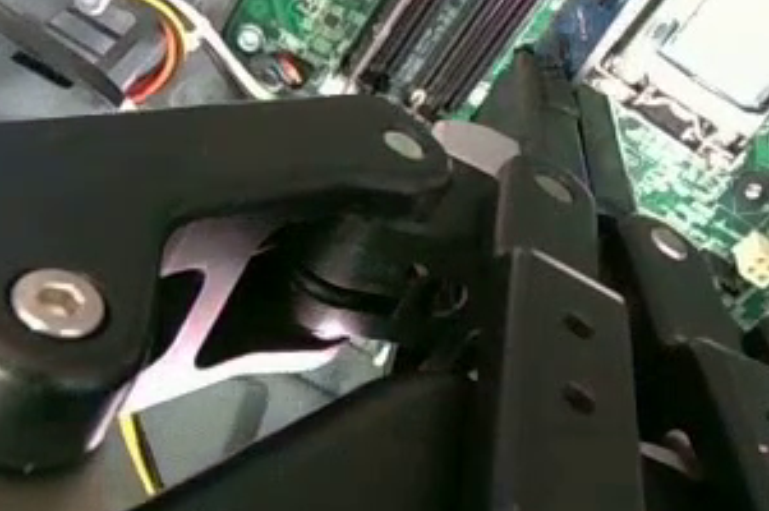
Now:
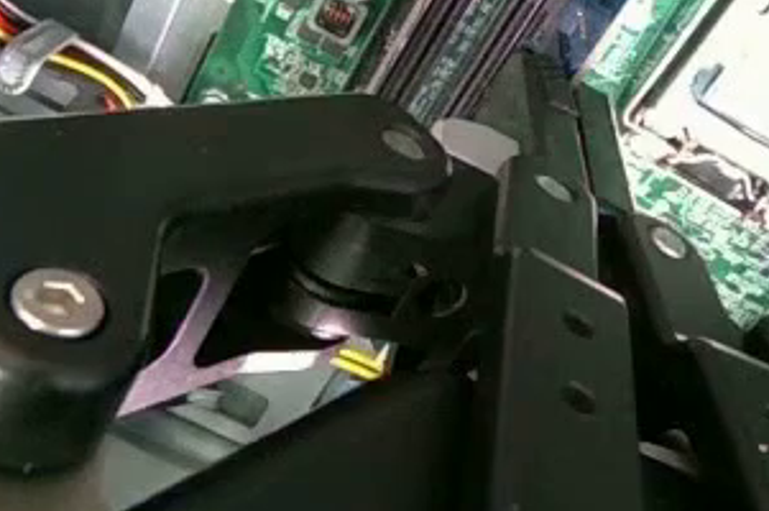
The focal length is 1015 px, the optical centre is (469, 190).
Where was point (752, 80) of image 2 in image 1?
[702, 35]
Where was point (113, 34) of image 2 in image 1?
out of view
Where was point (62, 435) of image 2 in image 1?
on the gripper
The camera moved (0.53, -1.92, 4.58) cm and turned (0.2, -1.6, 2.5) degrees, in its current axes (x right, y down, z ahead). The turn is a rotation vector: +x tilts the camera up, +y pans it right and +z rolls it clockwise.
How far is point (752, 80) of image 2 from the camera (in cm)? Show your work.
In image 1: (702, 35)
Lens distortion: small
With the camera's turn undone = (702, 35) rotated by (-0.2, 1.6, -2.5) degrees = (725, 27)
Parallax in y = 27 − 80 = -53 px
Pixels from centre = 27 − 190 = -163 px
Depth = (focal length × move down − pixels from centre × move ahead) ÷ parallax = (1015 × (-1.92) − (-163) × 4.58) ÷ (-53) = (-1948.8 − (-746.54)) ÷ (-53) = -1202.26 ÷ (-53) = 22.7 cm
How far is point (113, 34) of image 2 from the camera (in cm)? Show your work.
In image 1: out of view, so can't triangulate
Depth ≈ 25.3 cm
